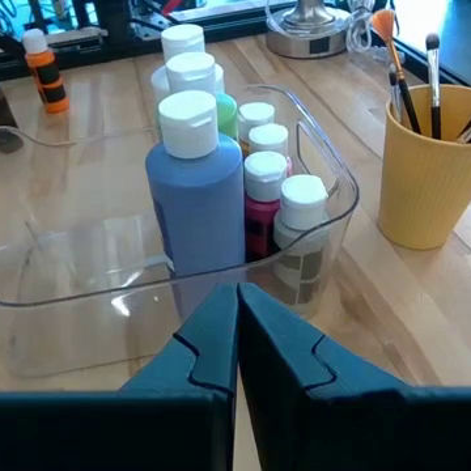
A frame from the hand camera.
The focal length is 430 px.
- farther from lens, the yellow cup or the white cap seen at (189, 106): The yellow cup.
- the light purple bottle seen at (195, 161) depth: 0.21 metres.
